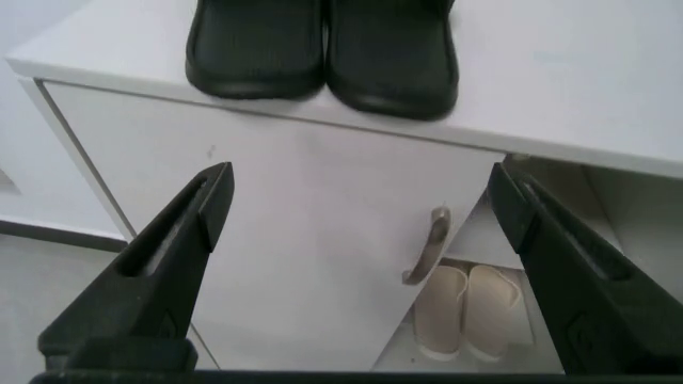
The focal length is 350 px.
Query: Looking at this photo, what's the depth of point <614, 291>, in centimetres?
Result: 7.3 centimetres
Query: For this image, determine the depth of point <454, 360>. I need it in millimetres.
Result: 496 millimetres
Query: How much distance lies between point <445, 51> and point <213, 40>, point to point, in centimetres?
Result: 14.1 centimetres
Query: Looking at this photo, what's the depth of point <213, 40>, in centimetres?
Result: 20.7 centimetres
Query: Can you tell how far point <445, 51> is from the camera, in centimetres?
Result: 21.4 centimetres
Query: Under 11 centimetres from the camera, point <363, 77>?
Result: no
